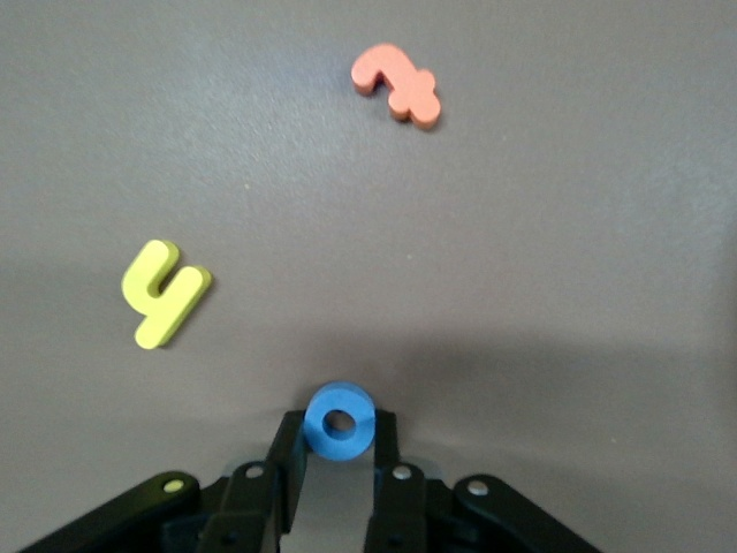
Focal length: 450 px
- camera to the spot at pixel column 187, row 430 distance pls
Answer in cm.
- around 16.2 centimeters
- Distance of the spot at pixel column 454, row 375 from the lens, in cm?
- around 15.7 centimeters
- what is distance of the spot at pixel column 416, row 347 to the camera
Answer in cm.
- around 15.7 centimeters
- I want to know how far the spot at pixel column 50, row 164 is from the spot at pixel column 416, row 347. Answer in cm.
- around 14.6 centimeters
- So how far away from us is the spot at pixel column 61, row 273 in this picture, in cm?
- around 16.0 centimeters
